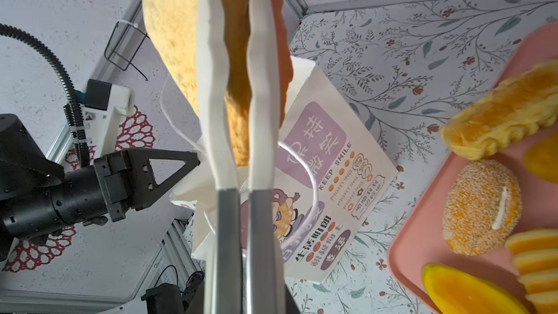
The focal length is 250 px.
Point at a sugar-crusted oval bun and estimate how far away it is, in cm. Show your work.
Pixel: (481, 214)
Endpoints: (458, 253), (505, 167)
Apparent span = √((505 − 458)² + (253 − 167)²) = 98 px
Actual span ≈ 10.8 cm
Depth = focal length × actual span ÷ apparent span = 250 × 10.8 ÷ 98 = 27.6 cm
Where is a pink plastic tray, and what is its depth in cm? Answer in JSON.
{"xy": [422, 249], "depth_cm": 33.7}
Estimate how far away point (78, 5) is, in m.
0.51
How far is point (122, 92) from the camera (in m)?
0.29
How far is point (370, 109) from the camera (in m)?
0.47
